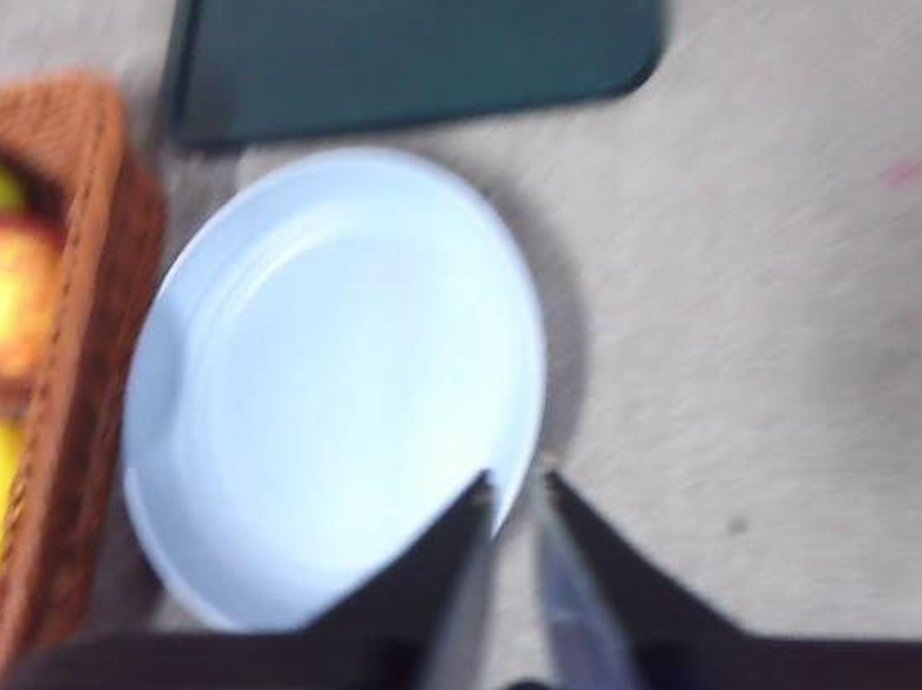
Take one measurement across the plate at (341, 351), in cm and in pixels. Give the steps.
Real size ~ 19.0 cm
Opposite edges: (124, 480), (530, 277)
Size in the image = sqrt((530 - 124)**2 + (480 - 277)**2) = 454 px
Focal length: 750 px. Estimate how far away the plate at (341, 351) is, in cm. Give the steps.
Distance = focal length * real size / size in the image = 750 * 19.0 / 454 = 31.4 cm
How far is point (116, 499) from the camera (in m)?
0.355
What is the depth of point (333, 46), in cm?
36.5
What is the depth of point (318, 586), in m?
0.307
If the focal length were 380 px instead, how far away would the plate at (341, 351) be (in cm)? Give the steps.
Distance = focal length * real size / size in the image = 380 * 19.0 / 454 = 15.9 cm
